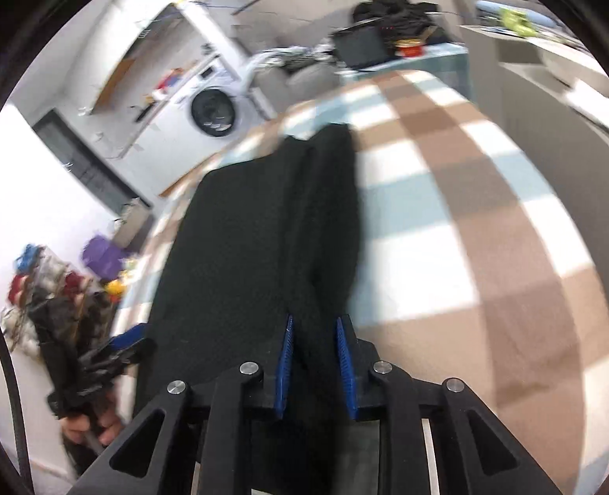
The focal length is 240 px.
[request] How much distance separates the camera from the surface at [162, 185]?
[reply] 3.26 meters.
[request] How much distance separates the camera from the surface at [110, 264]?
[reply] 1.45 meters.
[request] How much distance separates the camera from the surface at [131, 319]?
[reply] 0.37 meters.
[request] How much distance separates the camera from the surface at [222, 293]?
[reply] 0.22 meters.
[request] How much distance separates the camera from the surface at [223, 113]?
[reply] 2.23 meters.
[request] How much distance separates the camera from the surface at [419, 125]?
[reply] 0.26 meters.
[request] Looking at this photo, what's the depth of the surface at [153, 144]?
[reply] 2.67 meters.
